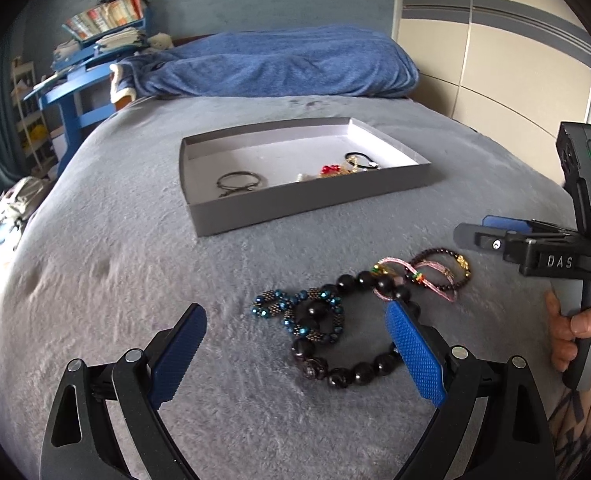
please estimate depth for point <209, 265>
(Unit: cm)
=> 18.1
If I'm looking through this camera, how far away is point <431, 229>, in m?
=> 0.225
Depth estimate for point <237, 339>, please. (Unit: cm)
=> 13.7
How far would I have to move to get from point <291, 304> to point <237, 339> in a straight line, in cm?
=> 4.1
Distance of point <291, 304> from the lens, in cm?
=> 15.1
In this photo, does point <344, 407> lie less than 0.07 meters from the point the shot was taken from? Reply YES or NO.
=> NO
